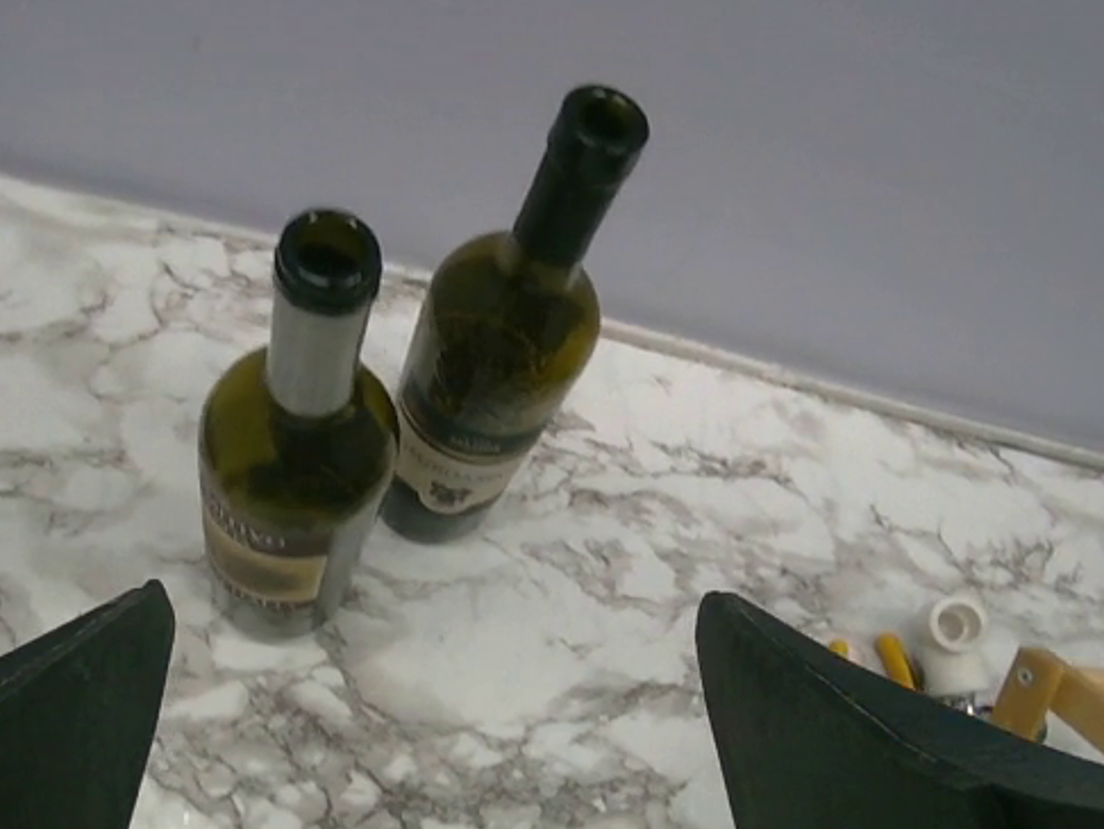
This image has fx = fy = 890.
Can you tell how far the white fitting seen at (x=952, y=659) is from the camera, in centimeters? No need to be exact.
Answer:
54 cm.
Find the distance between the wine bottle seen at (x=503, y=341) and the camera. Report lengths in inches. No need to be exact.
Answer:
14 in.
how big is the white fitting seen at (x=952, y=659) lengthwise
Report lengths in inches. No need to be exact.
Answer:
2 in.
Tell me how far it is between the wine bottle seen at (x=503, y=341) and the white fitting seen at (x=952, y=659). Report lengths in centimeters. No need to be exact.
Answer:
37 cm.
